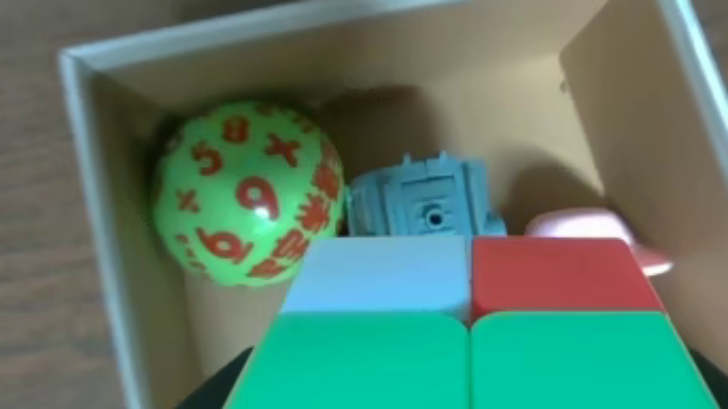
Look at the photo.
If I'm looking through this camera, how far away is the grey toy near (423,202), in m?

0.223 m.

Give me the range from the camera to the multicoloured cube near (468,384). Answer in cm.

7.2 cm.

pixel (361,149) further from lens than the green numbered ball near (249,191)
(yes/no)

Yes.

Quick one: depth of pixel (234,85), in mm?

238 mm.

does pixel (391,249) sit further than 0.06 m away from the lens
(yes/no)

Yes.

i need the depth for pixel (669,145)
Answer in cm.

23.3 cm.

